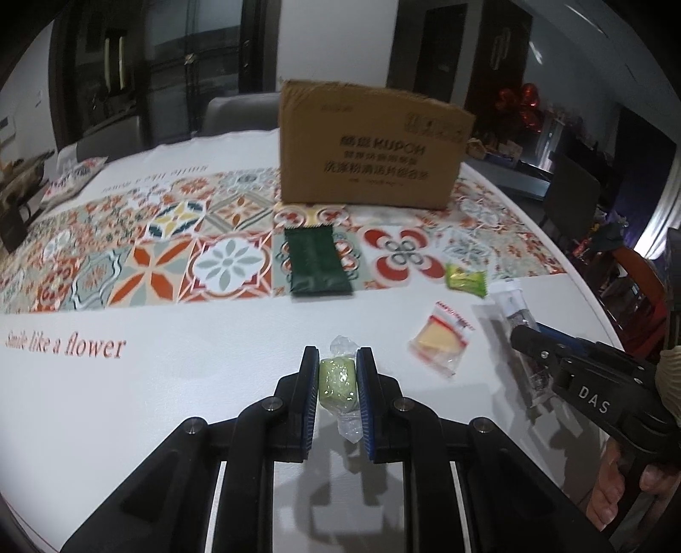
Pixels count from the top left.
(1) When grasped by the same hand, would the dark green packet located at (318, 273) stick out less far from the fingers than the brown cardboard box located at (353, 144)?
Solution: yes
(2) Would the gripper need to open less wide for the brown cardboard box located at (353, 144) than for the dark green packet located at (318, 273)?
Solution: no
